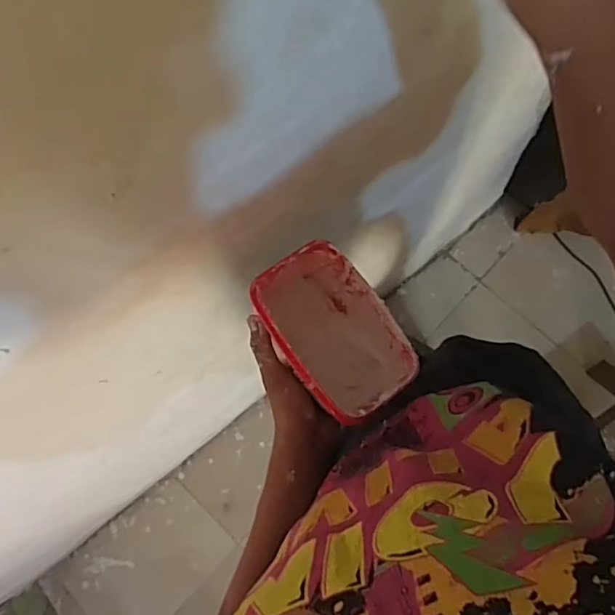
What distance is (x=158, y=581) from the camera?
196.3cm

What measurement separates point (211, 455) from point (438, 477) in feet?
5.56

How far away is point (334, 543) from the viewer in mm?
359

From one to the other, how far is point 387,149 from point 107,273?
409mm

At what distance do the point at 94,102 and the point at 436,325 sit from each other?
170.1 centimetres

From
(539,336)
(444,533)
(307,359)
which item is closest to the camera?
(444,533)

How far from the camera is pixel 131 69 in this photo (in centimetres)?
30.2

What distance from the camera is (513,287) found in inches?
71.71

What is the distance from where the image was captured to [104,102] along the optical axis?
1.006 feet

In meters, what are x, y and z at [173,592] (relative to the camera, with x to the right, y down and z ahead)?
(-0.453, 0.964, 1.958)

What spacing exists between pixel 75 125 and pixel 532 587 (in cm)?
31.5

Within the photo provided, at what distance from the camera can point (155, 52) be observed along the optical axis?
0.996 feet

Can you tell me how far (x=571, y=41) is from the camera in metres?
0.19

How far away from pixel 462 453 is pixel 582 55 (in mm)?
291

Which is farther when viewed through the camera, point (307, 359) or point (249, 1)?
point (307, 359)

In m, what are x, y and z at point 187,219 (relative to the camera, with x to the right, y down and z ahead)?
(-0.101, -0.074, 0.486)

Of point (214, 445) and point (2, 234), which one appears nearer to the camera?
point (2, 234)

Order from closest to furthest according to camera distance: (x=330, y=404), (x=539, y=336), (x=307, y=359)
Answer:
(x=330, y=404)
(x=307, y=359)
(x=539, y=336)

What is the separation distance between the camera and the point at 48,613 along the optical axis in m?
1.93

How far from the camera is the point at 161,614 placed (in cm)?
196.1

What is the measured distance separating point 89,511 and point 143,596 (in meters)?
0.35

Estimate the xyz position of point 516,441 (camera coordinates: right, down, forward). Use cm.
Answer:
(13.6, 8.7, 37.8)

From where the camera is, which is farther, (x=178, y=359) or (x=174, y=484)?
(x=174, y=484)
